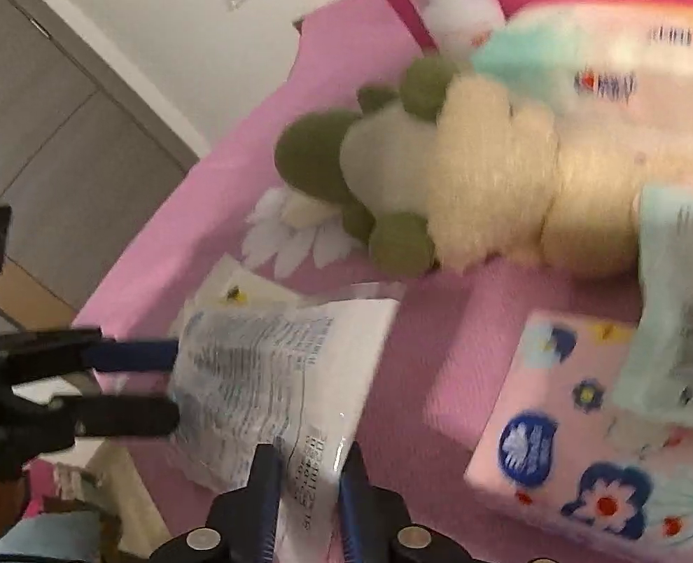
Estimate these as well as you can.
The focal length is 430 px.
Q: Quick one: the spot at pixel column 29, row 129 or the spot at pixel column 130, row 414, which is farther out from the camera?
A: The spot at pixel column 29, row 129.
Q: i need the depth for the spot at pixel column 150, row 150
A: Roughly 131 cm.
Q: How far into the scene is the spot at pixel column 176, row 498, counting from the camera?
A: Roughly 17 cm.
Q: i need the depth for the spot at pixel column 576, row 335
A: Roughly 10 cm.
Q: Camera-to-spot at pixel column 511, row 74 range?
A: Roughly 16 cm.
